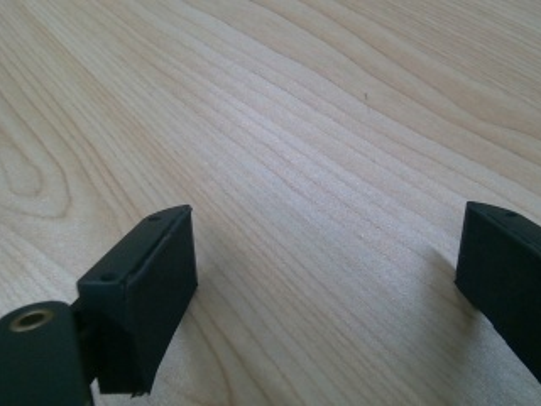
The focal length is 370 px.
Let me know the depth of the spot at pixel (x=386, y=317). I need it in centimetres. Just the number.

9.9

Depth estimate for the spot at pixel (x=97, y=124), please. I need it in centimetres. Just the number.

13.9

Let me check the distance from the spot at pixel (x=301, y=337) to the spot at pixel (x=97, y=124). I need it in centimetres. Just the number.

10.5

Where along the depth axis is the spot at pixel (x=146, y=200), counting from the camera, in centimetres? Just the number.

12.2

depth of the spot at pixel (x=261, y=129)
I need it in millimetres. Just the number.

133

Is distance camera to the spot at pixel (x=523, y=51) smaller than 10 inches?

Yes.

